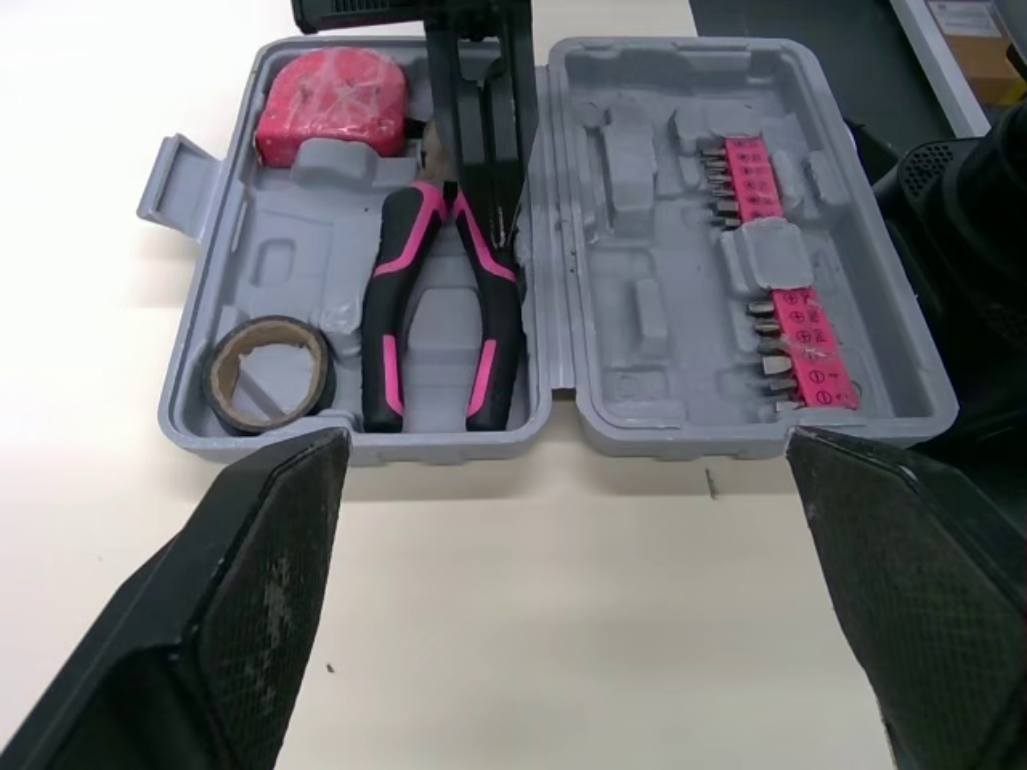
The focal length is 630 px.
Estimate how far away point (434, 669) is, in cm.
17.5
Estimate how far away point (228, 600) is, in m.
0.06
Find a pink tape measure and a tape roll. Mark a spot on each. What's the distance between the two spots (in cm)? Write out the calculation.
Pink tape measure: at (336, 92), depth: about 25.9 cm
Tape roll: at (275, 368), depth: about 20.9 cm
Difference across the image: about 11.7 cm
Depth difference = 25.9 - 20.9 = 5.0 cm
Distance = sqrt(difference across the image^2 + depth difference^2) = sqrt(11.7^2 + 5.0^2) = 12.7 cm
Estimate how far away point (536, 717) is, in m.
0.17
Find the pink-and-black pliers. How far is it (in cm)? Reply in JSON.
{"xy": [503, 316], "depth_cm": 20.9}
